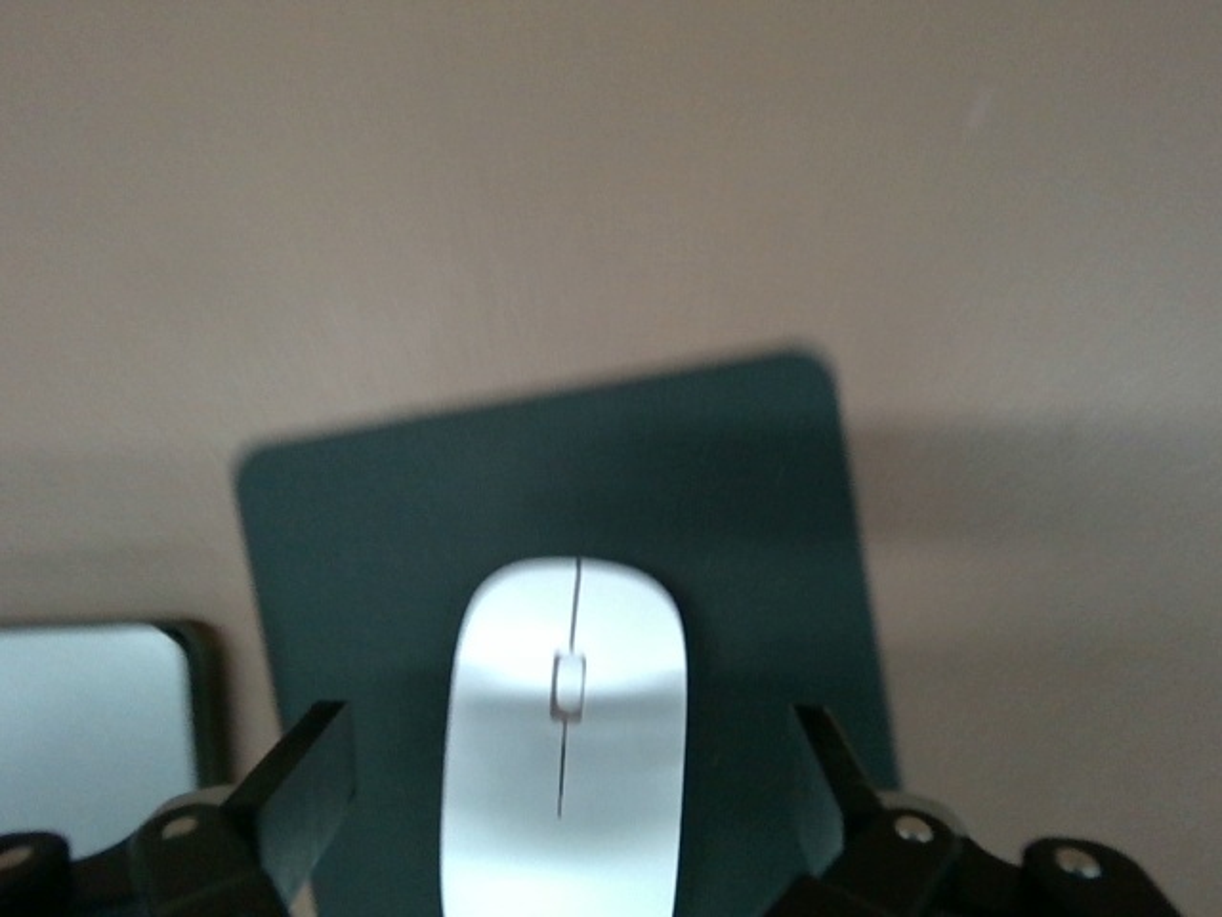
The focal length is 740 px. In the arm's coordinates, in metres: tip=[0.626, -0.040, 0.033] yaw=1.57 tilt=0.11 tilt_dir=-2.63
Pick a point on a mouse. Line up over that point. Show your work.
Mouse: pixel (568, 717)
Where the gripper would land: (578, 721)
Error right in the picture ≈ -0.003 m
Error up in the picture ≈ 0.001 m
Picture right, in the arm's axes = (cos(yaw), sin(yaw)) = (cos(1.57), sin(1.57)) = (0.001, 1.000)
Picture up, in the arm's axes = (-sin(yaw), cos(yaw)) = (-1.000, 0.001)
Move = error right · picture right + error up · picture up = -0.003 · (0.001, 1.000) + 0.001 · (-1.000, 0.001) = (-0.001, -0.003) m
Target = tip + move = (0.626, -0.040) + (-0.001, -0.003) = (0.625, -0.043) m
Distance to move = √((-0.001)² + (-0.003)²) = 0.003 m
Lined up before moving (within 0.02 m)? 0.003 < 0.02, so yes
